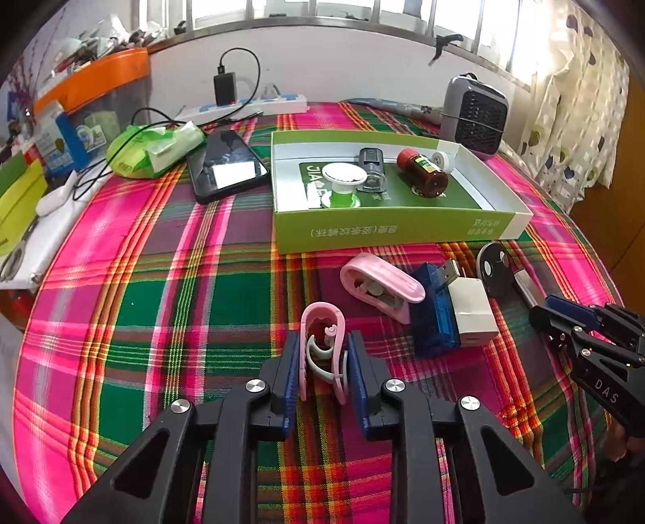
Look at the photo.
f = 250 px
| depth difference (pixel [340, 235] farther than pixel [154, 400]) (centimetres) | 6 |
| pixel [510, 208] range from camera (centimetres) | 20 |
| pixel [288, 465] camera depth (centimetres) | 9 |
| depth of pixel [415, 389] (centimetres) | 7 |
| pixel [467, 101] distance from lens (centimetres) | 25 |
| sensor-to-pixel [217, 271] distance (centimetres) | 16 |
